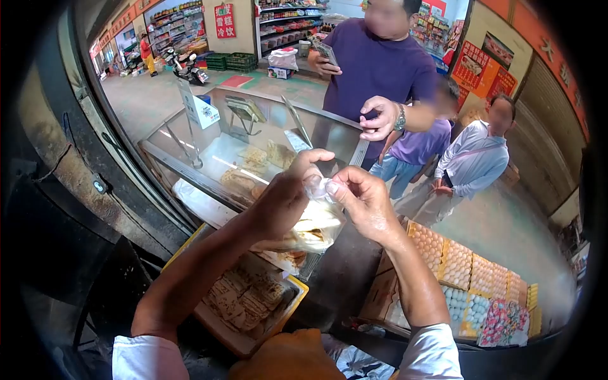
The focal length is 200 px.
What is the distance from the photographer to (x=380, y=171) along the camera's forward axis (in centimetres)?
131.1

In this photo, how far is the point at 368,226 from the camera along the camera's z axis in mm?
253

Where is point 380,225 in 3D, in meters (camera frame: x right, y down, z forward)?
(0.112, 0.045, 0.249)

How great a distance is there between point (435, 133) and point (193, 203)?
133.4cm

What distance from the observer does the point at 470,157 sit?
744 millimetres

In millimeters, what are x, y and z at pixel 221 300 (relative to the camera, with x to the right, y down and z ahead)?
(-400, 558, 837)

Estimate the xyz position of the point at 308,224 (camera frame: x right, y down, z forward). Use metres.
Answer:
(0.016, 0.056, 0.338)

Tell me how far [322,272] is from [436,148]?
124.9 centimetres

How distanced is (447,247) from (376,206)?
1079mm

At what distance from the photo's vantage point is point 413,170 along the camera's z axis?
1.128m

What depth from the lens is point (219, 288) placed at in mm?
888

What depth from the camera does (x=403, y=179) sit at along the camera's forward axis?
124.1 centimetres

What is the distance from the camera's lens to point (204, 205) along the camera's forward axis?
0.837 metres

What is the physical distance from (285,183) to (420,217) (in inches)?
52.06

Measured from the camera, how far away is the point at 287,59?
256.1cm

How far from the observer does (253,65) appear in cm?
313.8
